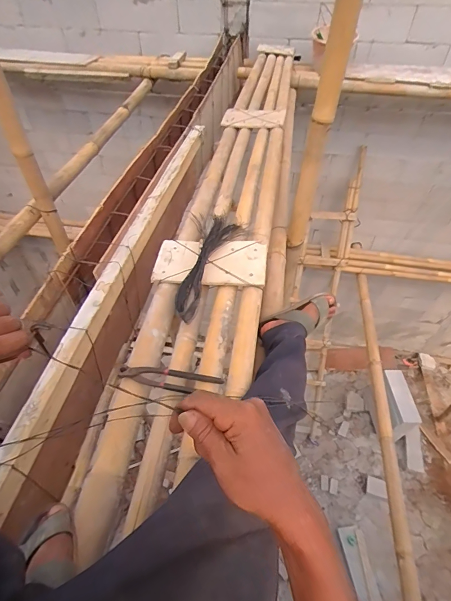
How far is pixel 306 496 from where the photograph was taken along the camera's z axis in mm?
259

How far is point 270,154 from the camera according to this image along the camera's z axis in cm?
137.8

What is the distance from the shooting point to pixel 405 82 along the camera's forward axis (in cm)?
206.2

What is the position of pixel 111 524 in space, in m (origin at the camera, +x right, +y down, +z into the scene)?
(-0.187, 0.367, 0.576)

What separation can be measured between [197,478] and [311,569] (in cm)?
28.9

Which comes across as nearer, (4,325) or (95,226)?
(4,325)

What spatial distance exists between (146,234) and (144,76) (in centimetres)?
177.5

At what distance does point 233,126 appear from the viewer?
1.563 metres

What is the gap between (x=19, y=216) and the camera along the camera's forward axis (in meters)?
1.300

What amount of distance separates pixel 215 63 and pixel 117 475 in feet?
7.518

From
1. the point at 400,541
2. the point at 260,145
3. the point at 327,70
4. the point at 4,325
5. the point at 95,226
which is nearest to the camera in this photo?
the point at 4,325

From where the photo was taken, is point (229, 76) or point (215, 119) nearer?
point (215, 119)

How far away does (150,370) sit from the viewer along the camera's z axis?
29.08 inches

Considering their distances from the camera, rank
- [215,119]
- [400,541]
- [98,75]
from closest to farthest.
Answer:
[215,119], [400,541], [98,75]

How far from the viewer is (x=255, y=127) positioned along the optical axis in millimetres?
1564

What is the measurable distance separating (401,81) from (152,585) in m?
2.625

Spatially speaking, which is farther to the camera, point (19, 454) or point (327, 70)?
point (327, 70)

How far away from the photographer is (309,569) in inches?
9.76

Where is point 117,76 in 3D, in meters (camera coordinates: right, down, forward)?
(-0.722, -1.494, 2.251)

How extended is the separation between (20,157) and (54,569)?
1.174 metres

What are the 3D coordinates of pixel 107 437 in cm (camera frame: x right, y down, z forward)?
(-22.1, 25.5, 64.9)

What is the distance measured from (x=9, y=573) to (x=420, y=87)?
2695 millimetres

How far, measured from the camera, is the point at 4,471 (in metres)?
0.576
